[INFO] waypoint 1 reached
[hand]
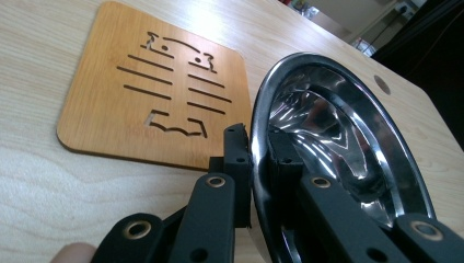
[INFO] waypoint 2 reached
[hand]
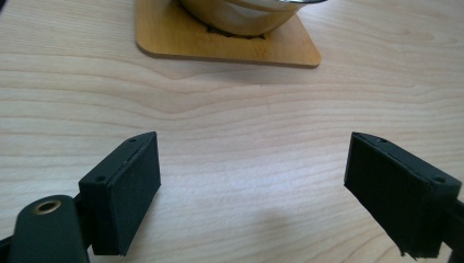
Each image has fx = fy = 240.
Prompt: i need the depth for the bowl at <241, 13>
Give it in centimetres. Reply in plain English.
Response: Roughly 14.7 centimetres from the viewpoint.

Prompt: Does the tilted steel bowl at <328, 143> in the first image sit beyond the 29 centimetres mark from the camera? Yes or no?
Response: no

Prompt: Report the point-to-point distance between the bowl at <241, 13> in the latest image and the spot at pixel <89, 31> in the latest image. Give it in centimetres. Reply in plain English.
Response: Somewhere around 9.3 centimetres.

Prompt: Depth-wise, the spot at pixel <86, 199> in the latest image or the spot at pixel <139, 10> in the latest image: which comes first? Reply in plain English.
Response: Looks like the spot at pixel <86, 199> in the latest image.

